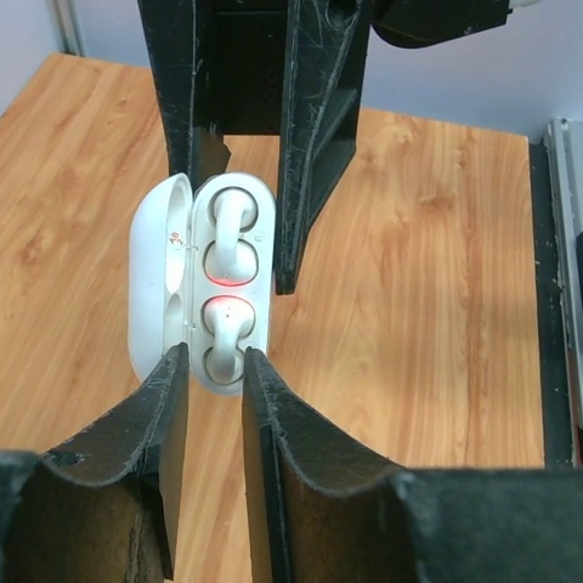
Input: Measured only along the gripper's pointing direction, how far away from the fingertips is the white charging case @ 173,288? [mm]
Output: 11mm along the approach axis.
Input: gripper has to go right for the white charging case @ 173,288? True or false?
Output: false
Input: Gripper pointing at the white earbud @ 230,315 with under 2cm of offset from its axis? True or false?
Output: true
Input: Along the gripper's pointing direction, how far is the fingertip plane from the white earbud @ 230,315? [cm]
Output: 0.9cm.
